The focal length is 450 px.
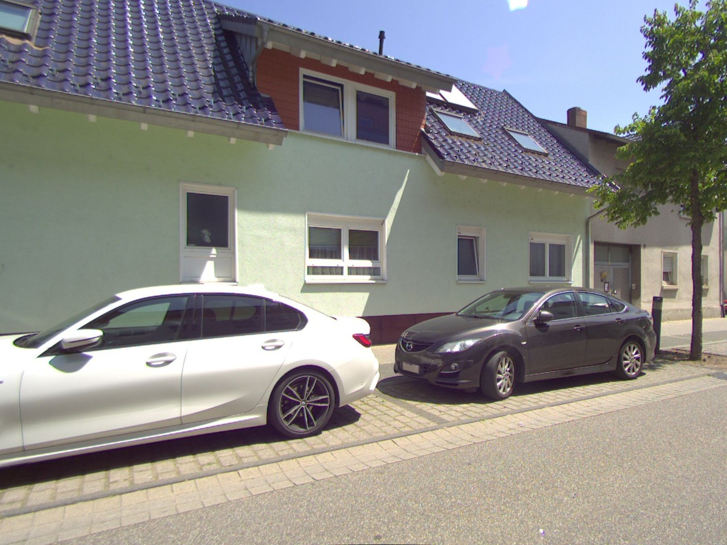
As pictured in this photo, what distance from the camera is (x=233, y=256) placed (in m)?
8.77

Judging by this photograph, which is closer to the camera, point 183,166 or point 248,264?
point 183,166

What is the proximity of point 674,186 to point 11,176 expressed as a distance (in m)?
12.3

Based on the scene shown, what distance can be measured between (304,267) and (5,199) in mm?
5021

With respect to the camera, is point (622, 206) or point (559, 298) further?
point (622, 206)

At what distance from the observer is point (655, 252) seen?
54.2 feet

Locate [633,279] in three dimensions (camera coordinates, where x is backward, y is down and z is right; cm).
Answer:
(-1598, 26, 993)

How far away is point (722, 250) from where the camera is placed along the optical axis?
21.4 metres

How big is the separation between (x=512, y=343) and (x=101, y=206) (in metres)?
6.89

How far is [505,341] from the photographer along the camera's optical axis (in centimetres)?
600

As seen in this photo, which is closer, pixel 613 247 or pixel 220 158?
pixel 220 158

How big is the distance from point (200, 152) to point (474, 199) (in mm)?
6863

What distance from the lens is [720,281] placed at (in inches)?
846

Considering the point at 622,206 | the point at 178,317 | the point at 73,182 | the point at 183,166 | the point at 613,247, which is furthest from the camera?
the point at 613,247

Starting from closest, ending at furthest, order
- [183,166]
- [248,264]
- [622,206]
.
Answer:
[183,166] < [248,264] < [622,206]

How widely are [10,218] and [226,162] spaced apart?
3.43m

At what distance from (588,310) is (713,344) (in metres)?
5.27

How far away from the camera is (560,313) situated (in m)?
6.77

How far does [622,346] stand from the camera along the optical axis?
692 centimetres

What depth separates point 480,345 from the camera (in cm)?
570

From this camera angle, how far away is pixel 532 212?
42.5ft

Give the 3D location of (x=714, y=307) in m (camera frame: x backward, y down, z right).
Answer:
(-18.81, 1.47, 15.33)

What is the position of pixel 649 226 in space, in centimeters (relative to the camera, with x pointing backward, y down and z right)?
(-1627, -166, 1071)
